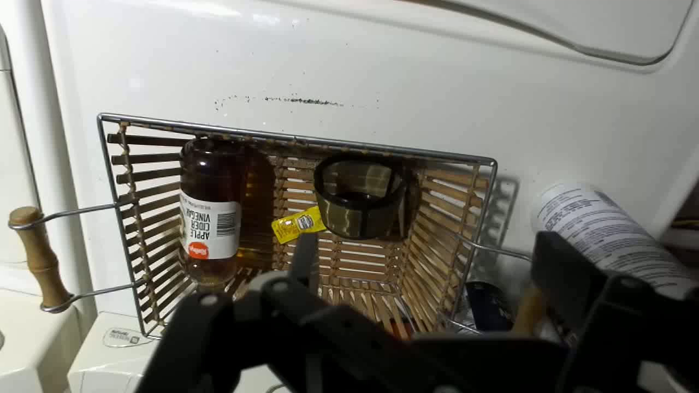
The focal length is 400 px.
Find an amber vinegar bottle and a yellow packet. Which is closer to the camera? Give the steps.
Amber vinegar bottle: pixel (210, 229), depth ≈ 41.6 cm
Yellow packet: pixel (297, 225), depth ≈ 46.6 cm
Depths: 41.6 < 46.6
Closer to the camera: amber vinegar bottle
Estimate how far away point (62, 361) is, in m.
0.534
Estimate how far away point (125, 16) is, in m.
0.375
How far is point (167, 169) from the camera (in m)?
0.431
